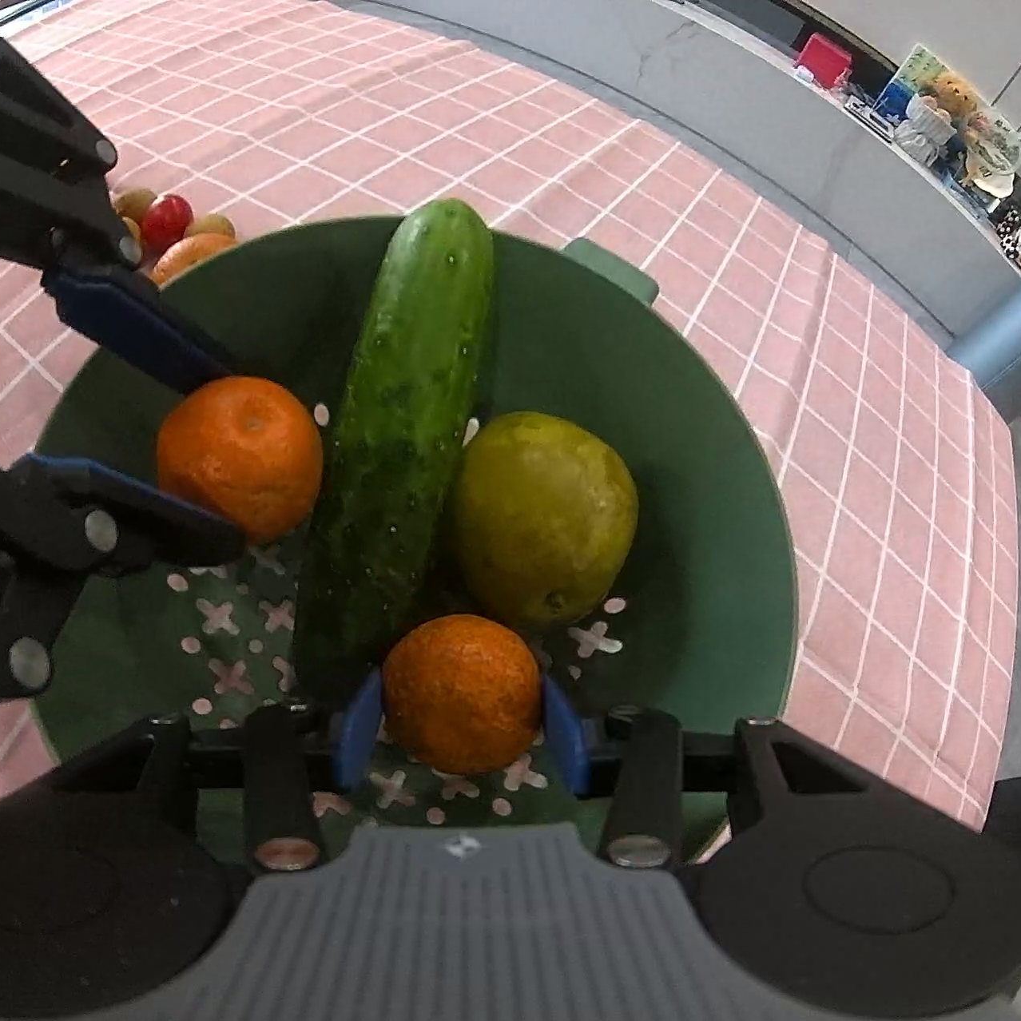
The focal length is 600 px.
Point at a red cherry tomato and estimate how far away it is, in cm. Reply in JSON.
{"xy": [169, 214], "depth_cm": 21.9}
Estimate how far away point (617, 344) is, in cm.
17.2
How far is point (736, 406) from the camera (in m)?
0.154
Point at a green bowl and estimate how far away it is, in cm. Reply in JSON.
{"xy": [693, 633], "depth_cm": 16.5}
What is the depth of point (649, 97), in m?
1.170
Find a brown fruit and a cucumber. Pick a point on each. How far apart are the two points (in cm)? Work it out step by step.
Brown fruit: pixel (462, 679), depth ≈ 12.4 cm
Cucumber: pixel (404, 409), depth ≈ 14.3 cm
Gap in the image plane ≈ 6.3 cm
Depth gap = 14.3 − 12.4 = 1.9 cm
Straight-line distance = √(gap in the image plane² + depth gap²) = √(6.3² + 1.9²) = 6.6 cm
